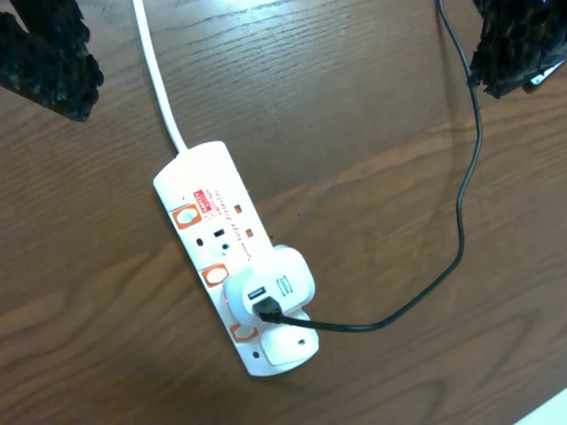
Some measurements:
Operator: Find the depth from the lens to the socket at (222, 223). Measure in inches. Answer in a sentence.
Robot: The socket at (222, 223) lies at roughly 12.5 in from the camera.
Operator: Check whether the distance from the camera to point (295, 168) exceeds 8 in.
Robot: Yes.
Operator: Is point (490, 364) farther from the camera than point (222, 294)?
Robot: Yes.
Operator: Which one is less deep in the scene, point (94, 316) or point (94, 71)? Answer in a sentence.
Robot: Comparing point (94, 316) with point (94, 71), the nearer to the camera is point (94, 71).
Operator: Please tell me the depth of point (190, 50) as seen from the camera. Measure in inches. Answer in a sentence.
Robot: The camera's distance to point (190, 50) comes out to 13.0 in.
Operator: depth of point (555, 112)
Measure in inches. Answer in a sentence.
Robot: Point (555, 112) has a depth from the camera of 16.4 in.
